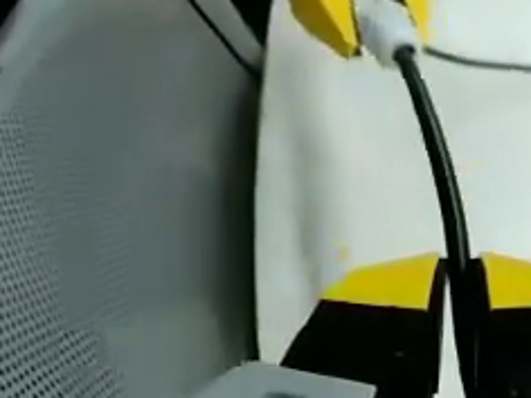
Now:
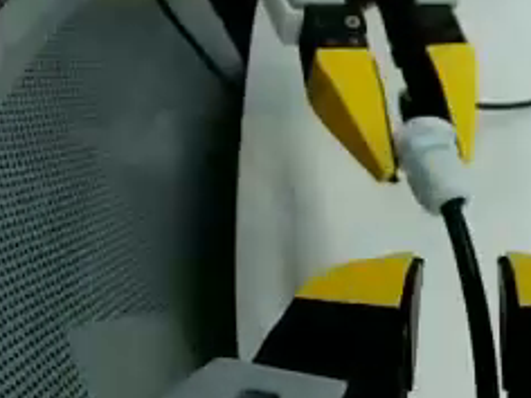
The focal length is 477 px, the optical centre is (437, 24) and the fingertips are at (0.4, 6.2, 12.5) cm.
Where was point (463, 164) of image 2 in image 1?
[413, 27]
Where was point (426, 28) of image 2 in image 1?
out of view
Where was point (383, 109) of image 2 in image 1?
out of view
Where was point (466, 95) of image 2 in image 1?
out of view
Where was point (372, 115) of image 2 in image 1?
[340, 2]
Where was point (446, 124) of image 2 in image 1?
[401, 6]
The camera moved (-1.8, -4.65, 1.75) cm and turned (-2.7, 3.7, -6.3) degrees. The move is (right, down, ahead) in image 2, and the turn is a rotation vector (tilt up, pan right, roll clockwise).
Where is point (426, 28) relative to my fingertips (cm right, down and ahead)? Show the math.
Match in image 1: out of view, so can't triangulate
Depth: about 19.4 cm
Right of the camera = (x - centre x) * depth / focal length = (426 - 437) * 19.4 / 477 = -0.4 cm
Down from the camera = (y - centre y) * depth / focal length = (28 - 24) * 19.4 / 477 = 0.2 cm
Offset = (right, down, depth) - fingertips = (-0.4, 0.2, 19.4) - (0.4, 6.2, 12.5) = (-0.8, -6.0, 6.9) cm
Between the fingers? no
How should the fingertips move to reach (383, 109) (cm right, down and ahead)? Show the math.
Match in image 1: out of view, so can't triangulate
Depth: about 16.3 cm
Right of the camera = (x - centre x) * depth / focal length = (383 - 437) * 16.3 / 477 = -1.8 cm
Down from the camera = (y - centre y) * depth / focal length = (109 - 24) * 16.3 / 477 = 2.9 cm
Offset = (right, down, depth) - fingertips = (-1.8, 2.9, 16.3) - (0.4, 6.2, 12.5) = (-2.2, -3.3, 3.8) cm
Between the fingers? no
